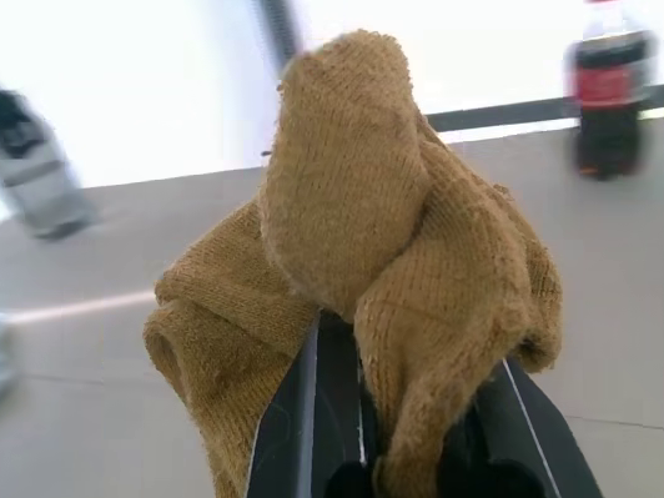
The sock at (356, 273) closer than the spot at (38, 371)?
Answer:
Yep.
